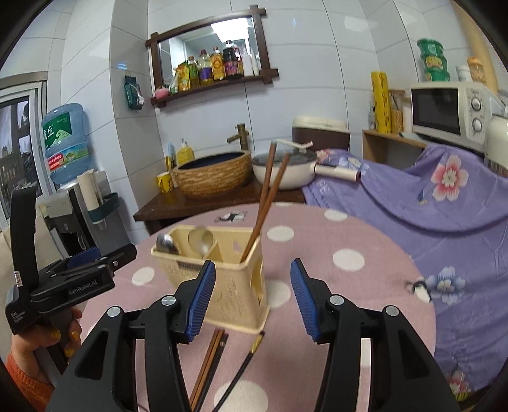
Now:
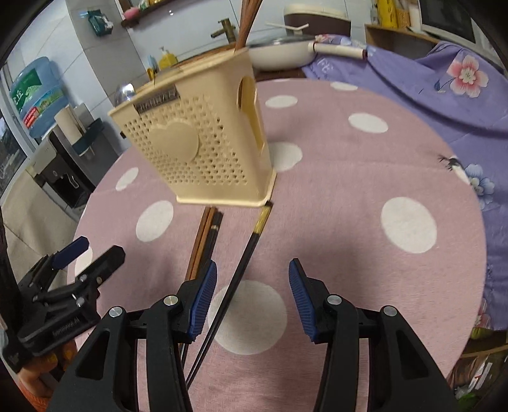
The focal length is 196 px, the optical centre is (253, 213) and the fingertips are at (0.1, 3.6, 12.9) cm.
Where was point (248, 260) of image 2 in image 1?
[245, 368]
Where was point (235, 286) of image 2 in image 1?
[235, 383]
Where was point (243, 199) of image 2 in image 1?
[244, 326]
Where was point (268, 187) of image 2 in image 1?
[262, 320]
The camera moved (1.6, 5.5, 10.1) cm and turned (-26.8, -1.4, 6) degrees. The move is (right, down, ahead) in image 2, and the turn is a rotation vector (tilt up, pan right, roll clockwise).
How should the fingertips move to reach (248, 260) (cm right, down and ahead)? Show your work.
Same point in image 1: (245, 368)
Lens distortion: too large to triangulate
Estimated depth ≈ 17.9 cm
Right of the camera = (x − centre x) × depth / focal length = (248 − 253) × 17.9 / 196 = -0.5 cm
Down from the camera = (y − centre y) × depth / focal length = (260 − 213) × 17.9 / 196 = 4.3 cm
From the fingertips = (right, down, depth) − fingertips = (-0.5, 4.3, 17.9) − (0.1, 3.6, 12.9) = (-0.6, 0.7, 5.0) cm
Is that point where the fingertips would close? no
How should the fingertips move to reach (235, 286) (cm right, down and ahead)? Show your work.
Same point in image 1: (235, 383)
Lens distortion: too large to triangulate
Estimated depth ≈ 16.7 cm
Right of the camera ≈ -1.6 cm
Down from the camera ≈ 6.6 cm
From the fingertips = (right, down, depth) − fingertips = (-1.6, 6.6, 16.7) − (0.1, 3.6, 12.9) = (-1.7, 3.0, 3.8) cm
Is that point where the fingertips would close? no
